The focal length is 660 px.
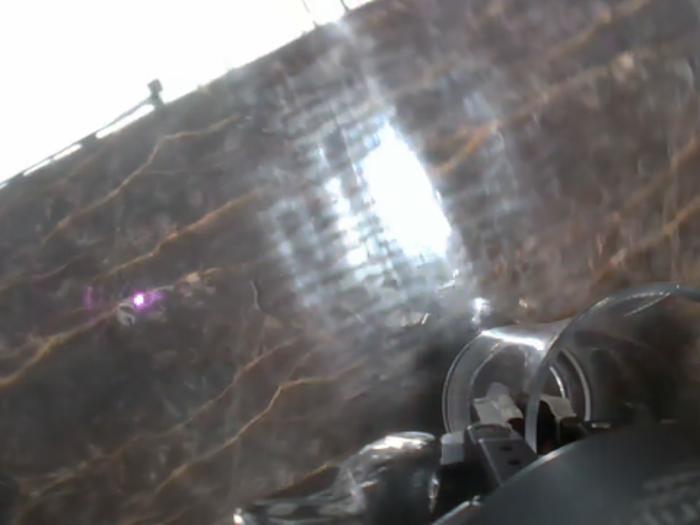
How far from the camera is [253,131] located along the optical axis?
0.362 metres

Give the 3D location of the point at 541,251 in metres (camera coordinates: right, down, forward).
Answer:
(0.102, -0.006, 0.344)

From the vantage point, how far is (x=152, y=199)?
367 millimetres

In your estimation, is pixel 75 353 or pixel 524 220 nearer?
pixel 524 220

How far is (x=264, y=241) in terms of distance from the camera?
0.360 metres

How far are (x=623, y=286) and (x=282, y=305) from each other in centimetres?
18.2

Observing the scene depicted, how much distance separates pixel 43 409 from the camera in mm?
369

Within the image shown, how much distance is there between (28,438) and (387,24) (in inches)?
11.54

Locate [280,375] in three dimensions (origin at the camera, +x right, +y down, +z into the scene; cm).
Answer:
(-3.7, 6.0, 35.7)

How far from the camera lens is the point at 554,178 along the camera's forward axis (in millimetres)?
344

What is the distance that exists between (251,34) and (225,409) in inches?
7.93

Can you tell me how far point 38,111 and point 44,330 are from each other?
11.8 centimetres

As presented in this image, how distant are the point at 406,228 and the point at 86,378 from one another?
0.189 m

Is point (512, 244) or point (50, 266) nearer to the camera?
point (512, 244)

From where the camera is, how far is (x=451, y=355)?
0.348m

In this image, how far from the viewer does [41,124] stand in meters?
0.374

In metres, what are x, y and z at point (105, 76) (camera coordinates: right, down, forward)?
(-0.131, -0.100, 0.371)

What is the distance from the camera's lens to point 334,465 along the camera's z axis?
347mm

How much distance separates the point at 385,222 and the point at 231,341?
10.5cm

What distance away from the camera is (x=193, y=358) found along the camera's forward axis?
1.188ft
